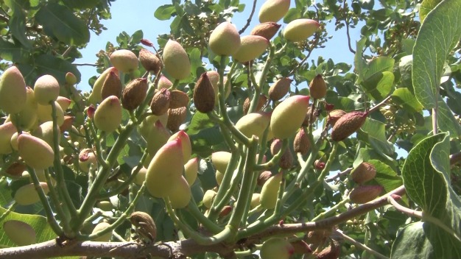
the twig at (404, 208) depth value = 36.2 cm
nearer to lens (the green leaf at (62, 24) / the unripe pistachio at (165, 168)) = The unripe pistachio
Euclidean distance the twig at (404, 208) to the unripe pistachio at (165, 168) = 9.7 cm
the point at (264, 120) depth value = 39.3 cm
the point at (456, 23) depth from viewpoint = 38.2 cm
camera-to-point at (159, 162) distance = 34.1 cm
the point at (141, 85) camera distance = 37.9 cm
